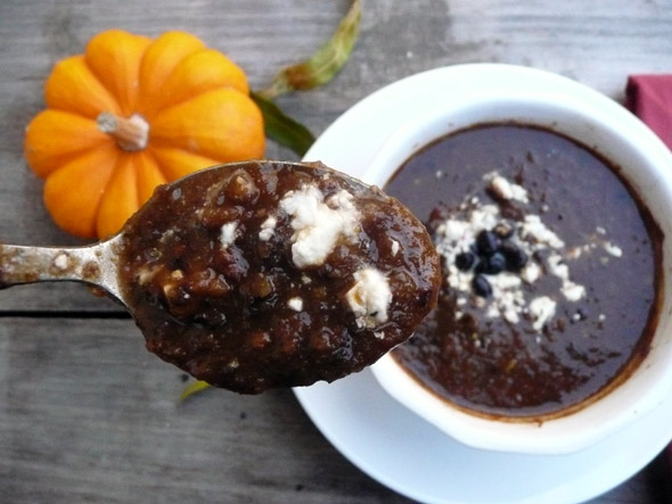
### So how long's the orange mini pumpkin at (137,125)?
72 millimeters.

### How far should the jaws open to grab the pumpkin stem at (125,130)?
11 millimeters.

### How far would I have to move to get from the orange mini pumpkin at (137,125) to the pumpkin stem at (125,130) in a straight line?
5 millimeters.

